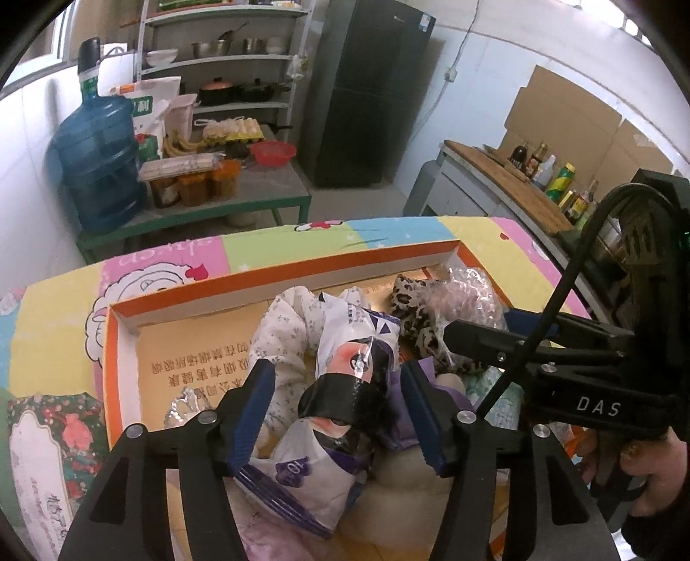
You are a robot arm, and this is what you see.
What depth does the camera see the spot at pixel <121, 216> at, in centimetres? around 57.2 cm
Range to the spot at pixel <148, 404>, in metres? around 0.122 m
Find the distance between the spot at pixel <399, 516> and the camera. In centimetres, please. around 8.7 cm
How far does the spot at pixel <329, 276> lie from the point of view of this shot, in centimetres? around 19.7 cm
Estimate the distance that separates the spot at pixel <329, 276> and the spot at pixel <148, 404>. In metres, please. around 0.155 m
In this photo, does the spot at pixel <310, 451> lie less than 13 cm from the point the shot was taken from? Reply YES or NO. YES
